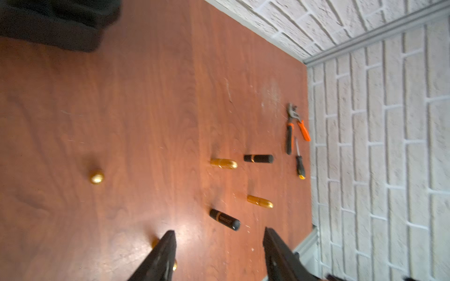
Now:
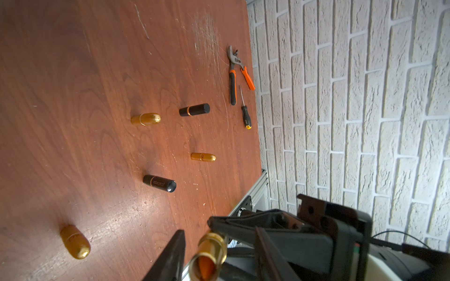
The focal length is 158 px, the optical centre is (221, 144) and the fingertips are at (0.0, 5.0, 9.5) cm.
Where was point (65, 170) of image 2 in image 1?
[166, 194]
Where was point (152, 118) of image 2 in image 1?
[230, 164]
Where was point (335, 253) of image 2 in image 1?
out of view
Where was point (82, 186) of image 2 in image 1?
[172, 209]
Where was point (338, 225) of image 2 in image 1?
out of view
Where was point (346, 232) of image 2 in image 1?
out of view
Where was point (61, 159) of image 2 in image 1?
[165, 186]
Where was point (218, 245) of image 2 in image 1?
out of view
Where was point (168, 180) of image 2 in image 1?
[233, 218]
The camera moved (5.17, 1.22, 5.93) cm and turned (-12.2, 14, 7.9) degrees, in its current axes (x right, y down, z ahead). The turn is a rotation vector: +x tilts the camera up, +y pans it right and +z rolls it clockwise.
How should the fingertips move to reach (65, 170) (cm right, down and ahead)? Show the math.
In image 1: (166, 194)
Lens distortion: small
Corrected for the turn = (166, 194) rotated by (12.2, -14, -7.9) degrees = (128, 173)
Shift in x = 128 - 65 = 63 px
Pixels from centre = 128 - 221 = -93 px
Depth = (focal length · move right - pixels from centre · move ahead) / shift = (158 · 5.17 - (-93) · 5.93) / 63 = (816.86 - (-551.49)) / 63 = 1368.35 / 63 = 21.7 cm
Right of the camera ≈ -21.4 cm
Down from the camera ≈ 3.3 cm
From the fingertips = (right, down, depth) - fingertips = (-21.4, 3.3, 21.7) - (0.0, 5.0, 9.5) = (-21.4, -1.7, 12.2) cm
Between the fingers? no
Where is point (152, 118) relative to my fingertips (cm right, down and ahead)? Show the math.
In image 1: (230, 164)
Lens distortion: small
Corrected for the turn = (230, 164) rotated by (12.2, -14, -7.9) degrees = (191, 131)
Shift in x = 191 - 152 = 39 px
Pixels from centre = 191 - 221 = -30 px
Depth = (focal length · move right - pixels from centre · move ahead) / shift = (158 · 5.17 - (-30) · 5.93) / 39 = (816.86 - (-177.9)) / 39 = 994.76 / 39 = 25.5 cm
Right of the camera ≈ -11.1 cm
Down from the camera ≈ -3.9 cm
From the fingertips = (right, down, depth) - fingertips = (-11.1, -3.9, 25.5) - (0.0, 5.0, 9.5) = (-11.1, -8.9, 16.0) cm
Between the fingers? no
